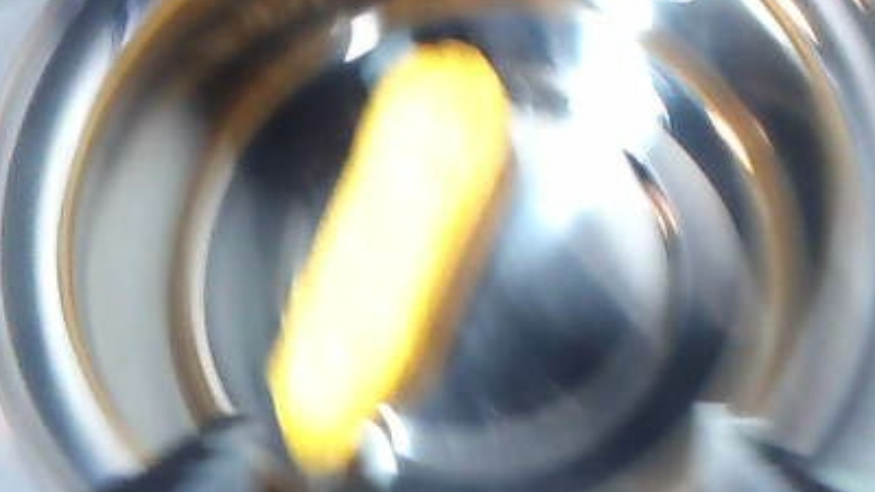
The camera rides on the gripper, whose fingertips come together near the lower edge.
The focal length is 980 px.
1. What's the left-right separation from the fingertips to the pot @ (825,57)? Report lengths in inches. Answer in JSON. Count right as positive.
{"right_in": 3.4}
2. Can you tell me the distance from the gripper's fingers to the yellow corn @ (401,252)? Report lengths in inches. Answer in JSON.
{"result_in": 6.0}
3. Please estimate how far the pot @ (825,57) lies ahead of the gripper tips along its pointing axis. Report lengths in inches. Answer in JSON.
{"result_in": 6.2}
